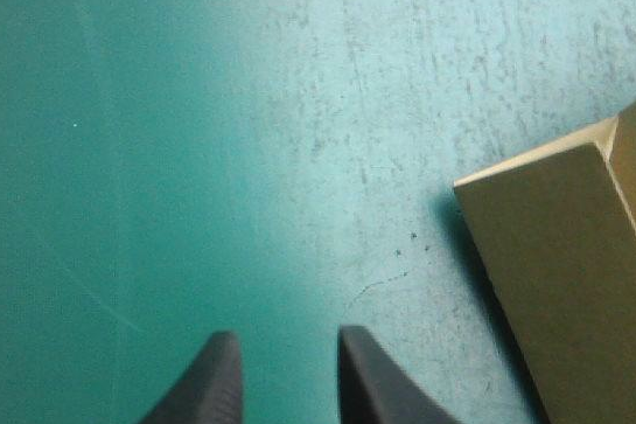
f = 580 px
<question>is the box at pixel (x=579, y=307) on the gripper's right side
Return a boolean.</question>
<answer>True</answer>
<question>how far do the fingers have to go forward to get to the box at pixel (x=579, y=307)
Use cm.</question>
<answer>14.0 centimeters.</answer>
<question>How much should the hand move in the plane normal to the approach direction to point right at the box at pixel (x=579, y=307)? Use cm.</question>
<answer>14.0 centimeters right, 6.4 centimeters down.</answer>
